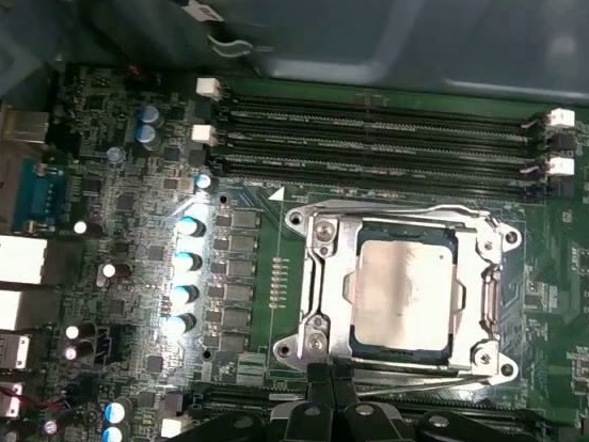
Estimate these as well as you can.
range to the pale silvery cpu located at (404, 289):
6.8in.
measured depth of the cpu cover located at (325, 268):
6.9in.
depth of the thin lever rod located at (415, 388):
6.8in.
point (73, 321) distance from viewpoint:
7.0in.
